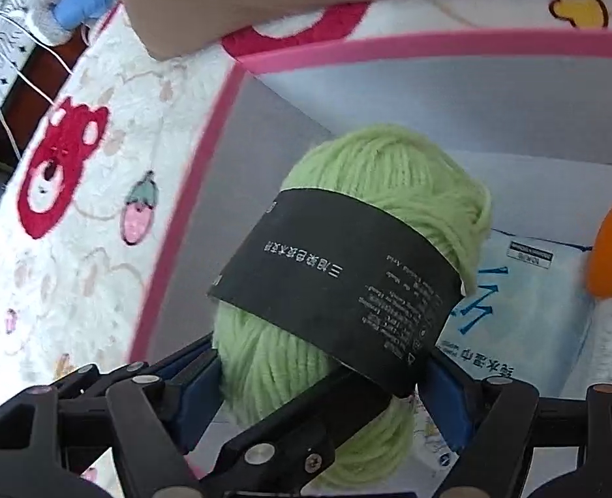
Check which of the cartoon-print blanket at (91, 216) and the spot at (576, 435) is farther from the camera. cartoon-print blanket at (91, 216)
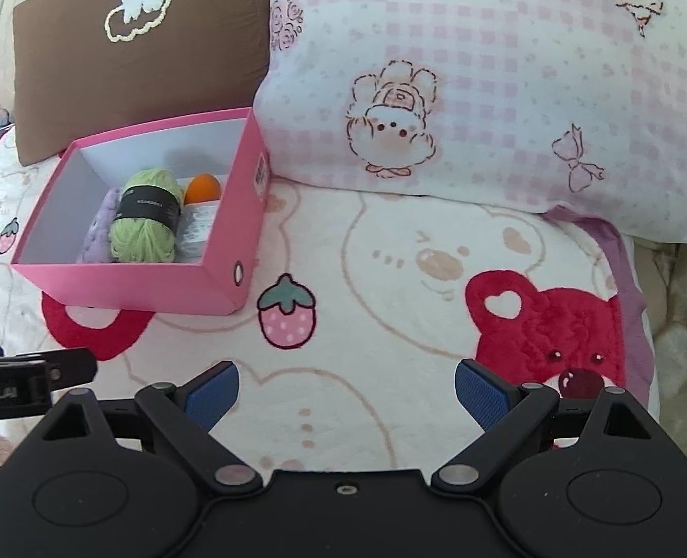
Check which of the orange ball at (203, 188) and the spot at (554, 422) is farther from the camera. orange ball at (203, 188)
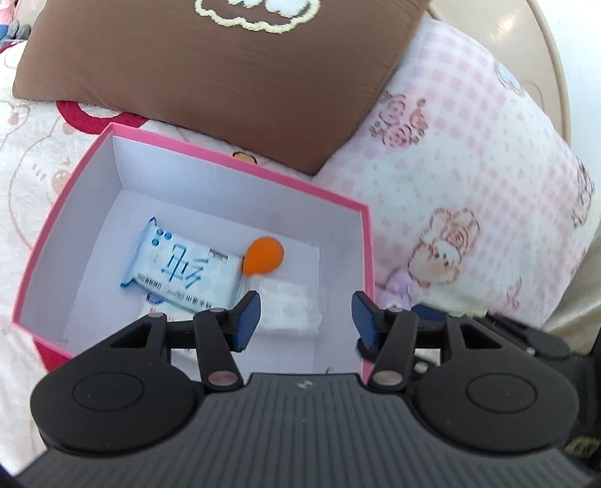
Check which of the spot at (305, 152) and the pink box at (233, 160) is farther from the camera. spot at (305, 152)
